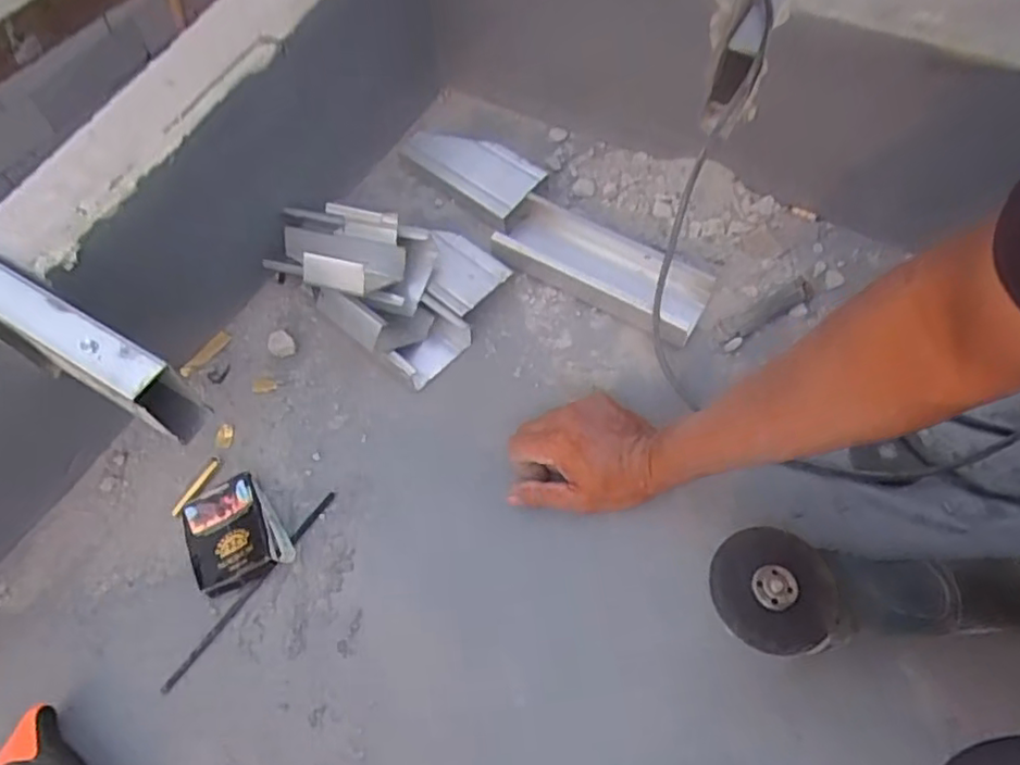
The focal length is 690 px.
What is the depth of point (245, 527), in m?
0.561
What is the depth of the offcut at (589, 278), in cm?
70.0
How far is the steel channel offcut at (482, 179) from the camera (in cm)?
75.9
